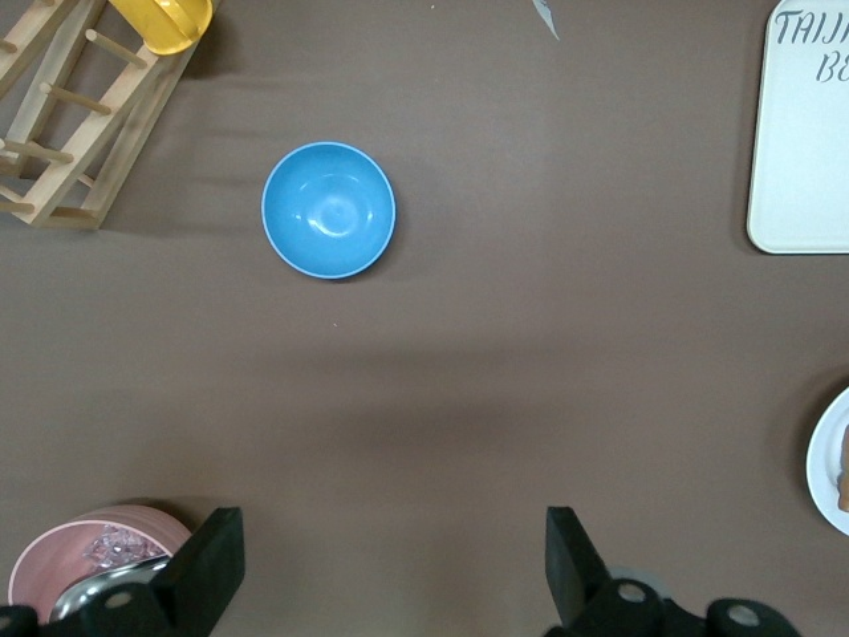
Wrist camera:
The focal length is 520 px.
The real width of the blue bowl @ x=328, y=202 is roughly 13.2 cm.
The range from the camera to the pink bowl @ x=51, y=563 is 57.8 cm.
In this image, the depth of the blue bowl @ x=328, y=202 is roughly 54.6 cm.
